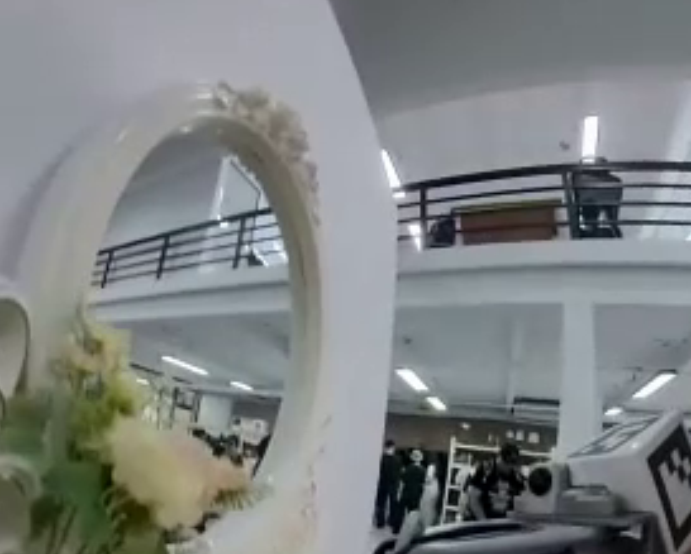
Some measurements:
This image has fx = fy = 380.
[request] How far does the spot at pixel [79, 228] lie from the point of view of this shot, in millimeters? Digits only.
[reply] 279
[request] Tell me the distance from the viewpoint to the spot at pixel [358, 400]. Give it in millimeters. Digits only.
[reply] 939
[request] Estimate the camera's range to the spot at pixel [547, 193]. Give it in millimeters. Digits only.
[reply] 3737
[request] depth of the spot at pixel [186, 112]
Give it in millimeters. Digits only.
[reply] 425
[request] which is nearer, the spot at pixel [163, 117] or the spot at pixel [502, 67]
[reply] spot at pixel [163, 117]
